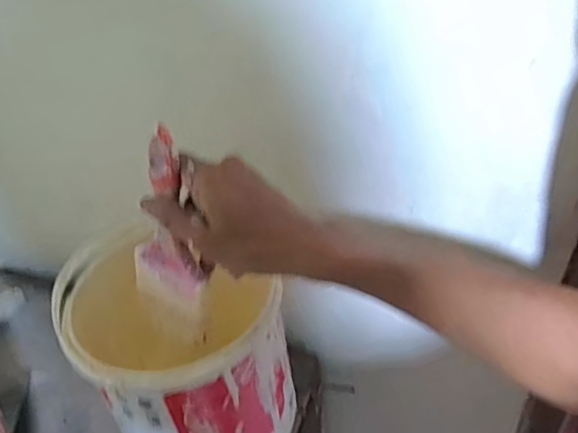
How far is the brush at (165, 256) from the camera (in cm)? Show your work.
Opposite edges: (154, 133), (204, 341)
True span parallel to the image plane ~ 16.7 cm
Span in pixels = sqrt((204 - 154)**2 + (341 - 133)**2) = 214 px
Focal length ~ 530 px
Depth = focal length * true span / span in pixels = 530 * 16.7 / 214 = 41.4 cm
